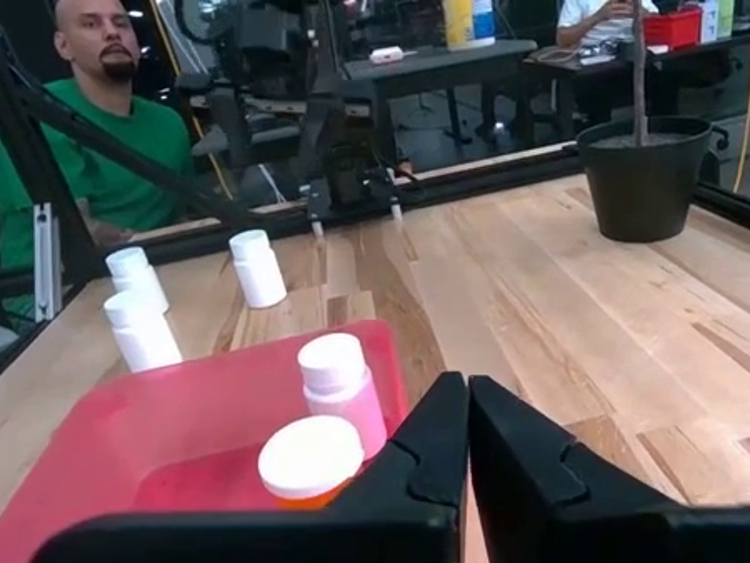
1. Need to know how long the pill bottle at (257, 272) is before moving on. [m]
0.08
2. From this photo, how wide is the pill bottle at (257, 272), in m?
0.04
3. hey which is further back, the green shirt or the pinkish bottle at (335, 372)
green shirt
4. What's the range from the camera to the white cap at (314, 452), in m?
0.24
